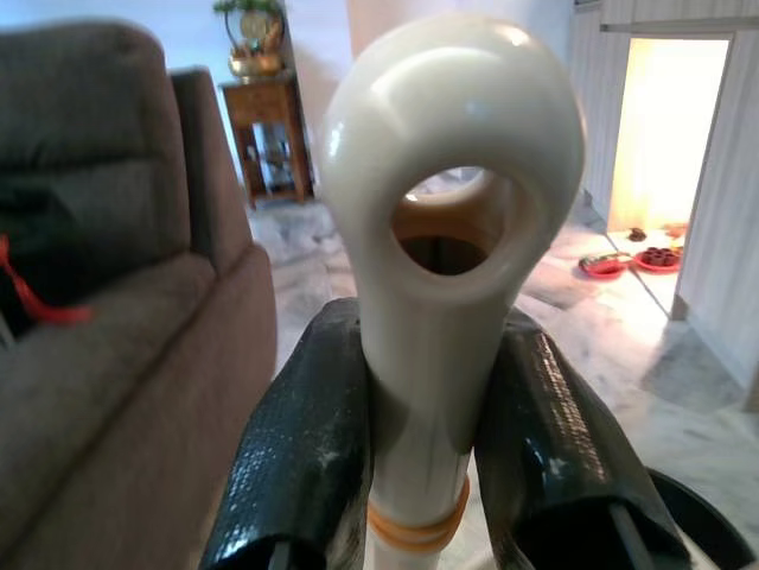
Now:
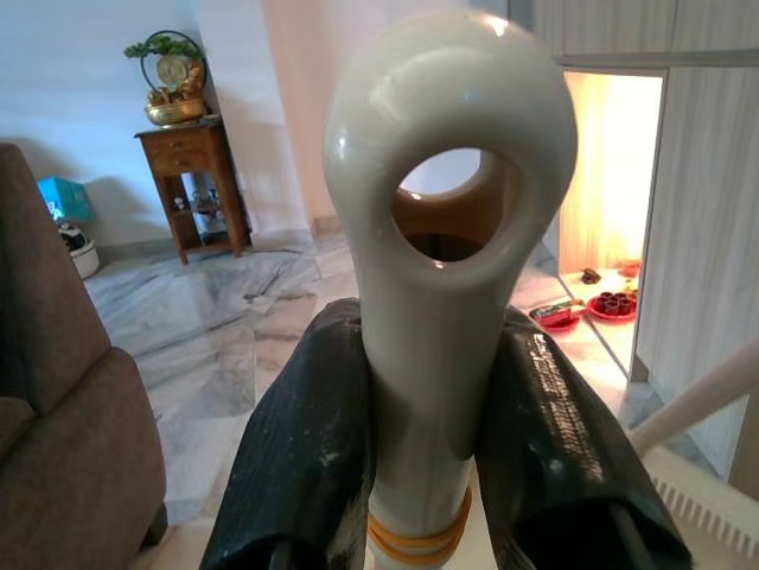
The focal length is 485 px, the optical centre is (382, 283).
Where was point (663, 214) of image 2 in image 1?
[716, 165]
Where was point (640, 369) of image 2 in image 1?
[680, 310]
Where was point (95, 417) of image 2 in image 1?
[249, 289]
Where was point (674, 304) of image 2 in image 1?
[718, 244]
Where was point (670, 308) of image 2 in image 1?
[714, 247]
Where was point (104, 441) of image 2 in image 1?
[254, 309]
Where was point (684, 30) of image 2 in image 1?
out of view
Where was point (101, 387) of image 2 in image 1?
[252, 268]
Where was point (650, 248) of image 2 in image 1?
[701, 198]
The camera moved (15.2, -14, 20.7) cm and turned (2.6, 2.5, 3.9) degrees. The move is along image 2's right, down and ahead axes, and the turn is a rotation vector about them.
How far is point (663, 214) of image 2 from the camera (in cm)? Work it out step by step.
In image 1: (716, 165)
Lens distortion: small
With the camera's turn undone = (716, 165) rotated by (-2.6, -2.5, -3.9) degrees = (675, 170)
Parallax in y = 170 − 214 = -44 px
Pixels from centre = 170 − 283 = -113 px
Depth = (focal length × move down − pixels from centre × move ahead) / parallax = (485 × (-14) − (-113) × 20.7) / (-44) = (-6790 − (-2339.1)) / (-44) = -4450.9 / (-44) = 101.2 cm
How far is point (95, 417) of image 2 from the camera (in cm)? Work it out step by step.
In image 1: (249, 289)
Lens distortion: small
With the camera's turn undone = (249, 289) rotated by (-2.6, -2.5, -3.9) degrees = (227, 321)
Parallax in x = 227 − 95 = 132 px
Pixels from centre = 227 − 382 = -155 px
Depth = (focal length × move right − pixels from centre × move ahead) / parallax = (485 × 15.2 − (-155) × 20.7) / 132 = (7372 − (-3208.5)) / 132 = 10580.5 / 132 = 80.2 cm
